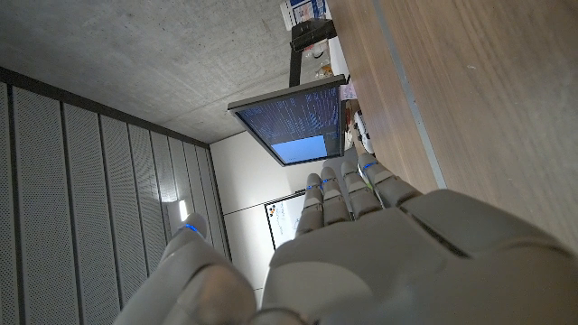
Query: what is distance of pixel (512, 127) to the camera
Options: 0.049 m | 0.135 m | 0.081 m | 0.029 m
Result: 0.135 m
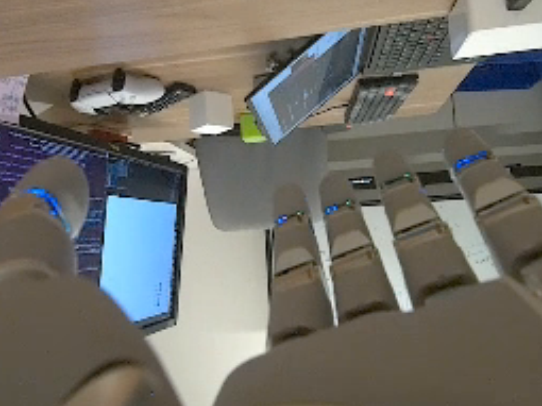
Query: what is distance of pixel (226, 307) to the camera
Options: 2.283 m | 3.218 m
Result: 2.283 m
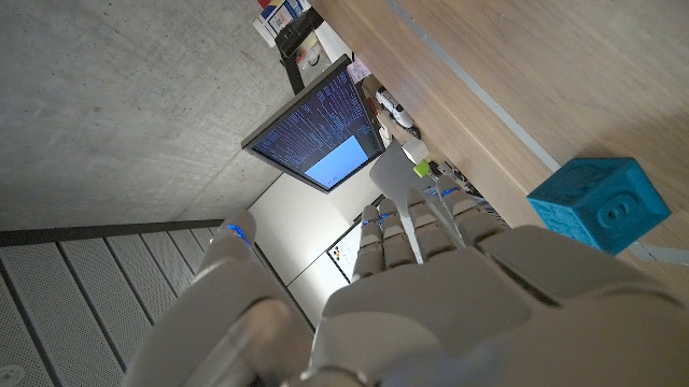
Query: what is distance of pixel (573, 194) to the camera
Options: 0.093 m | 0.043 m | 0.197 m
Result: 0.197 m
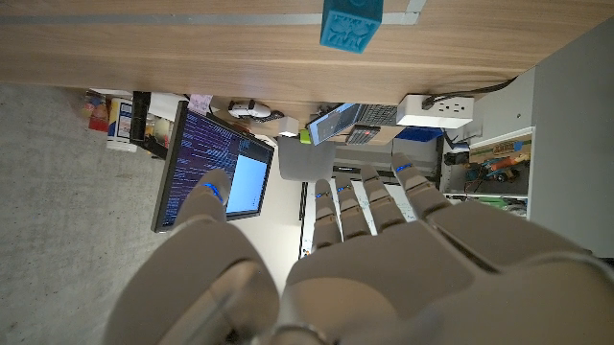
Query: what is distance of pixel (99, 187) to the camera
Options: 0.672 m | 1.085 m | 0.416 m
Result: 1.085 m
